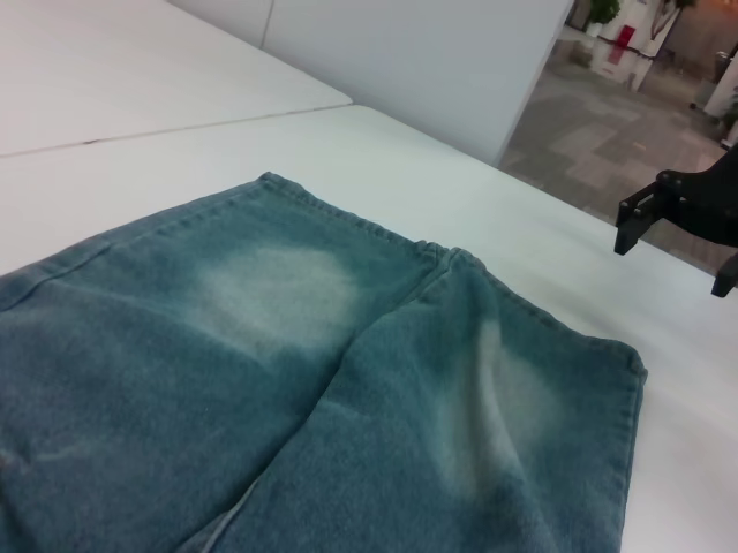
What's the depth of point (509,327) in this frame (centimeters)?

Close to 51.8 centimeters.

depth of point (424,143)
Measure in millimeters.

Looks like 879 millimeters.

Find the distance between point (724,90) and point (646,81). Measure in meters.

approx 0.571 meters

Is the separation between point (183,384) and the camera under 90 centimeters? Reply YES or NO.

YES

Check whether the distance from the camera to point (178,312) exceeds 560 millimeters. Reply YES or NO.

NO

